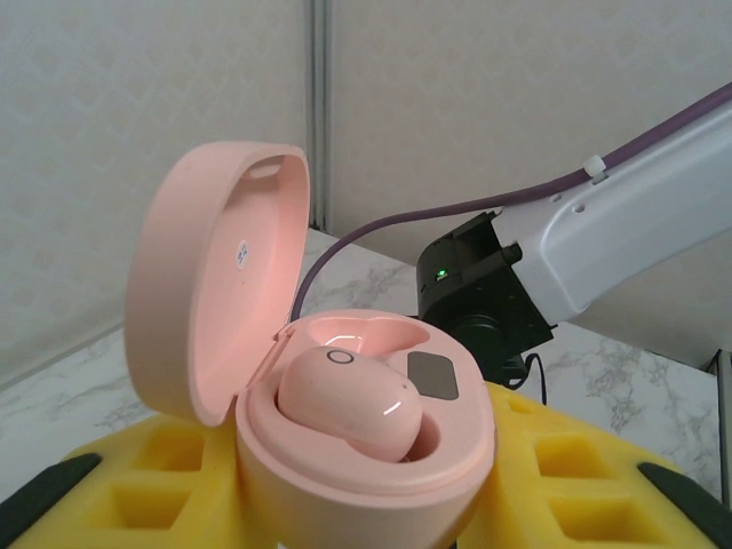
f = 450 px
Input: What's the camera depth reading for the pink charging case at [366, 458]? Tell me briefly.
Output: Somewhere near 5.4cm.
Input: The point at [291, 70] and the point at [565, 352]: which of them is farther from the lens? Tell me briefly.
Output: Probably the point at [291, 70].
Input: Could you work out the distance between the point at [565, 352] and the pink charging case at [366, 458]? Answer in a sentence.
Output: I'd say 63.5cm.
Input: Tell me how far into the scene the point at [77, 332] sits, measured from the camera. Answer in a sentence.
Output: I'd estimate 59.5cm.
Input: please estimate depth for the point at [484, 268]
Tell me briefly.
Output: Approximately 23.1cm.
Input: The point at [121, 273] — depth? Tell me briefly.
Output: Depth: 62.5cm.
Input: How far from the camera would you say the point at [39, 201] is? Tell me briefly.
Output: 50.1cm or so.
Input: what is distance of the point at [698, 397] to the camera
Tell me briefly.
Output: Estimated at 55.7cm.
